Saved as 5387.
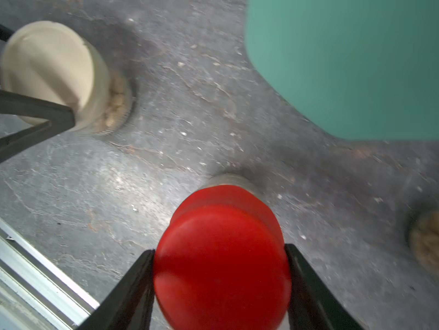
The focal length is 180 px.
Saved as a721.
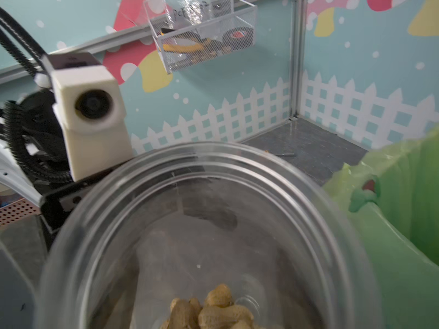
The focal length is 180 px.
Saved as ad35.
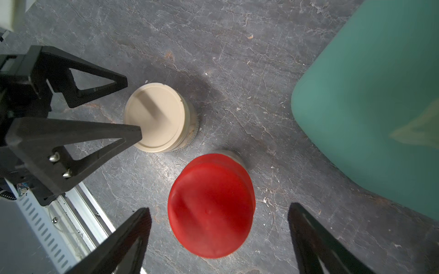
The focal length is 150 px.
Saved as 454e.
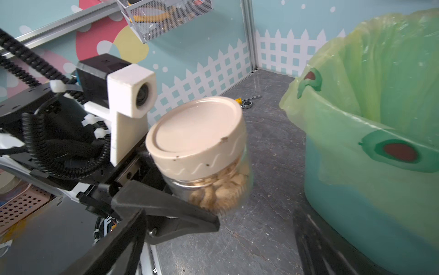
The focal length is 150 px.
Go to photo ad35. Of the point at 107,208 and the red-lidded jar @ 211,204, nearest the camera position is the red-lidded jar @ 211,204.
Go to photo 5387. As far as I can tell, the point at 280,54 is 16.0 cm from the camera.
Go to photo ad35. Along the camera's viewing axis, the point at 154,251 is 24.9 cm out.
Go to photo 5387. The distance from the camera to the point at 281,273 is 7.8 cm.
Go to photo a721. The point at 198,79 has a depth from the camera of 62.4 cm.
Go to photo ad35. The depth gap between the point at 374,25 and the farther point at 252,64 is 16.7 cm.
